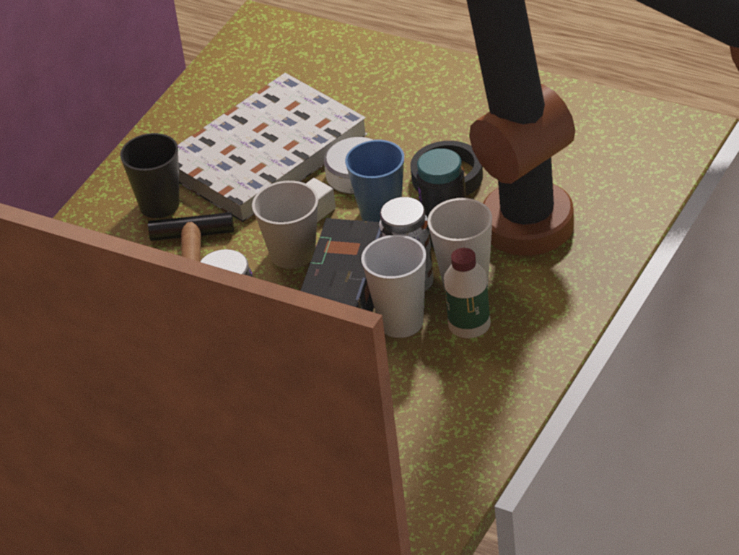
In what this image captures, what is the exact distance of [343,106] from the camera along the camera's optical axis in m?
3.43

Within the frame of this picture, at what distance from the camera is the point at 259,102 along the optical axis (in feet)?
11.34

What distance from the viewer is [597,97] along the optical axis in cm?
344.3

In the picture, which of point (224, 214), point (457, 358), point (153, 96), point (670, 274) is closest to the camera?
point (670, 274)

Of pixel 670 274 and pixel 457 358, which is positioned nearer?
pixel 670 274

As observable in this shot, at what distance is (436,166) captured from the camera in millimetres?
3167

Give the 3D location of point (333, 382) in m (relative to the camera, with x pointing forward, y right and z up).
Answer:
(2.523, -0.036, -0.106)

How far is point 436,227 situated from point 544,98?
0.686 feet

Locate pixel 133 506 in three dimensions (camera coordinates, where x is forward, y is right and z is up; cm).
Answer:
(284.9, -26.9, -26.0)

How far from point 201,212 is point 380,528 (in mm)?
814

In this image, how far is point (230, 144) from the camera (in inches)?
133.64

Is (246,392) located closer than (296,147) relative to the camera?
Yes

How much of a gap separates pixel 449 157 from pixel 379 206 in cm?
13.4

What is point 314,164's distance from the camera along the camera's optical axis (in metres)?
3.38

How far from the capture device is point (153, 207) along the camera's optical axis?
3325 millimetres

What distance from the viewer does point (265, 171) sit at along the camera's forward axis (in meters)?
3.35

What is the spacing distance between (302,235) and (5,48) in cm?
52.9
